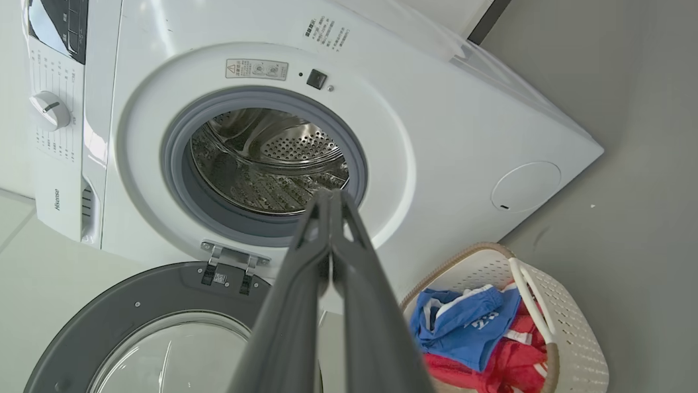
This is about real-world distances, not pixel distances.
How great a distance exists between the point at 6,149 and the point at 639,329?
207.5 cm

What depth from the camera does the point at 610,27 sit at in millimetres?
608

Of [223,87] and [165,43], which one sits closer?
[165,43]

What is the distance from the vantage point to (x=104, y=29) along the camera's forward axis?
35.6 cm

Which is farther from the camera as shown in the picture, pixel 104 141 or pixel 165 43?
pixel 104 141

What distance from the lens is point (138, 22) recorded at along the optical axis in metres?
0.352

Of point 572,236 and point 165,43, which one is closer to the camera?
point 165,43

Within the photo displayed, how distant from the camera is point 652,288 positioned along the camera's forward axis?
1.460 ft

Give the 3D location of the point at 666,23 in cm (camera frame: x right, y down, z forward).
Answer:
(51.0, -27.7, 51.8)

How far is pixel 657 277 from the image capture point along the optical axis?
444mm

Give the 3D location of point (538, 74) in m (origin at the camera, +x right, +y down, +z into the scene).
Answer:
(0.420, -0.271, 0.735)

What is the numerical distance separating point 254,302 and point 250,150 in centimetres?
46.6

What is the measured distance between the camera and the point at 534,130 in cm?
48.9

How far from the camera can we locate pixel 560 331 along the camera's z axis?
41.0 centimetres

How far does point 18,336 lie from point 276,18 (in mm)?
1569

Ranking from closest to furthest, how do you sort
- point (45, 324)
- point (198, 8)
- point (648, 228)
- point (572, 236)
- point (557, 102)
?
point (198, 8) < point (648, 228) < point (572, 236) < point (557, 102) < point (45, 324)

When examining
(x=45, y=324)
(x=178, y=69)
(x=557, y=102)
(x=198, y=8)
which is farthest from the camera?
(x=45, y=324)

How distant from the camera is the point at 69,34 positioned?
361mm

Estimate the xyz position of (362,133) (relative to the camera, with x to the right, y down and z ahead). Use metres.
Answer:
(0.020, -0.094, 0.491)

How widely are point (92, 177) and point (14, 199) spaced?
1527 mm

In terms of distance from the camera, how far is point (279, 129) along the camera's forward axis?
2.915 ft

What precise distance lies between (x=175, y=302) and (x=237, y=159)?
46.3 centimetres

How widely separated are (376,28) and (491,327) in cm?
45.5
